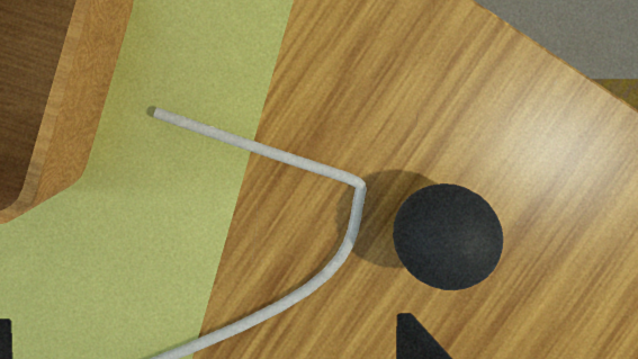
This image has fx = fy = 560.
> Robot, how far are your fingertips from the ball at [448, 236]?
approximately 18.5 cm
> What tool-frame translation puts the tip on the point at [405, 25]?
right: 10.6 cm, up: 10.3 cm, forward: 20.0 cm
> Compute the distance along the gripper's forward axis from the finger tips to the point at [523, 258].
approximately 20.0 cm
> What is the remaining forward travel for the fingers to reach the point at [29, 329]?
approximately 20.8 cm
